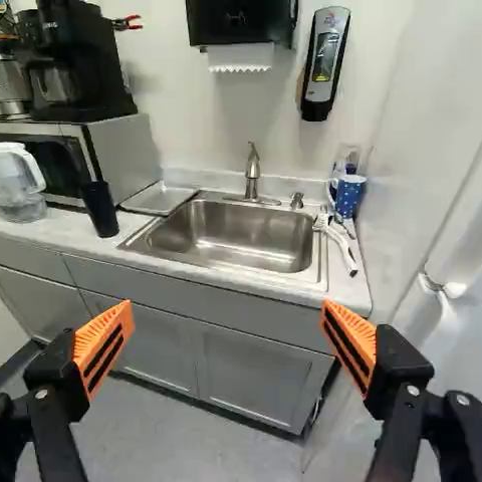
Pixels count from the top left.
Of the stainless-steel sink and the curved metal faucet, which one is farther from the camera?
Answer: stainless-steel sink
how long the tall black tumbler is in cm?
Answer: 18.7
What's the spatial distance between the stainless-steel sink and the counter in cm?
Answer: 66.2
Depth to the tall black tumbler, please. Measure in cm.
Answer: 77.1
